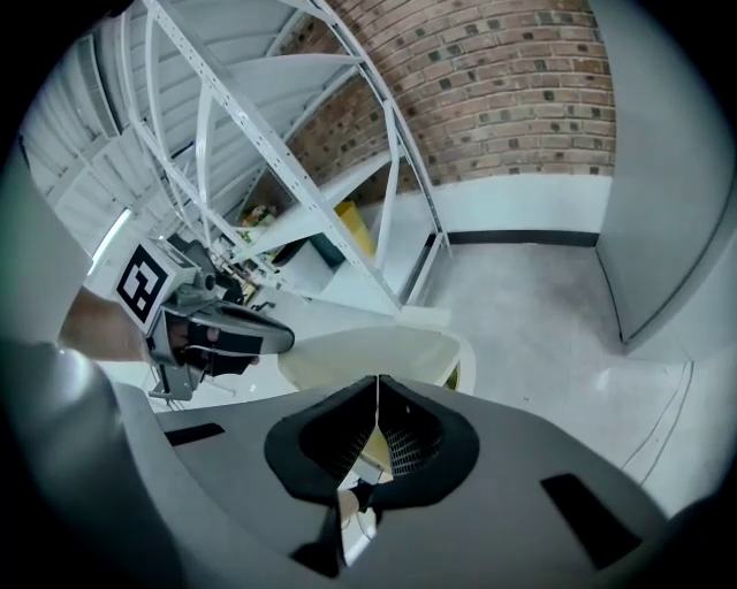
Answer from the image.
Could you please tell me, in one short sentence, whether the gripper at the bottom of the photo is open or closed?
The gripper looks closed, with the tips of its two black fingers meeting.
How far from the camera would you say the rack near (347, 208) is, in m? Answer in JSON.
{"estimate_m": 0.833}
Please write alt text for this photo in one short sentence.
Fisheye view from a gripper in a room with a white metal shelving frame, a brick-patterned wall and a hand holding a device with a square black-and-white marker.
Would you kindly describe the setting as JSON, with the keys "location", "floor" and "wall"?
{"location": "indoors", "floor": "smooth, pale grey", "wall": "brick-patterned above a white lower section with a dark baseboard"}
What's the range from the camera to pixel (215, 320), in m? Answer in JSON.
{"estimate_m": 0.128}
